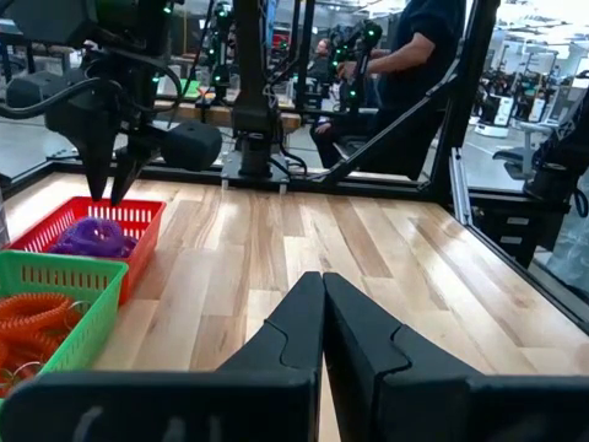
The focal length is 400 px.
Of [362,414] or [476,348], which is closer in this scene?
[362,414]

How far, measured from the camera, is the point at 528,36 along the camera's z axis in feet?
11.873

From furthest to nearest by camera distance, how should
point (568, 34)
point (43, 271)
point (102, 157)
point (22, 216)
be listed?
point (568, 34) > point (22, 216) > point (102, 157) > point (43, 271)

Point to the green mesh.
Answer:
(66, 301)

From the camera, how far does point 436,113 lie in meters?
0.798

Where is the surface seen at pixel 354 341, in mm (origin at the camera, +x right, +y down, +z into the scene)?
(11, 22, 72)

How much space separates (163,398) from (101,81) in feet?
1.104

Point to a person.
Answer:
(417, 62)

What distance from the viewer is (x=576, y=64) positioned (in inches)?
134.98

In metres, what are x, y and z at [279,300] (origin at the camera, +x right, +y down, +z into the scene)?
(-0.016, 0.084, 0.419)

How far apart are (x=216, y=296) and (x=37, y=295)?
0.528 feet

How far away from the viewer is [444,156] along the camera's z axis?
0.770 meters

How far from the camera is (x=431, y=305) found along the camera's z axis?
0.445m

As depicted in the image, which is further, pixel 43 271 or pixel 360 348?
pixel 43 271

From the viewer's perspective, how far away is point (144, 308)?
1.249 ft

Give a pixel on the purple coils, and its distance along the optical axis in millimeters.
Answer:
[90,237], 412 millimeters

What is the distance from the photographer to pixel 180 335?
350 millimetres

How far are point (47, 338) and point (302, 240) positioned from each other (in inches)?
13.49

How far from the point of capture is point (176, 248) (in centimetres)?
50.1

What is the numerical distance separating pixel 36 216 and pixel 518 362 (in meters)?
0.624
